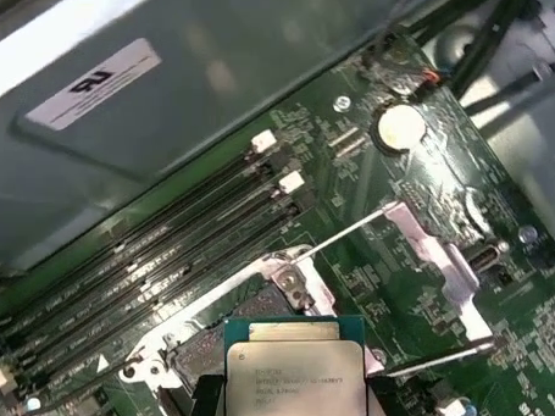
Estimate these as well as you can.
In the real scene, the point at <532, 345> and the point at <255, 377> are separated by 137 millimetres, point to point.
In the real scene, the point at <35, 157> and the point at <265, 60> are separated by 80 millimetres, point to point.
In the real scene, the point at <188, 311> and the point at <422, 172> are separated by 121 millimetres, point to point.
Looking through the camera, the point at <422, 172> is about 218 millimetres away.
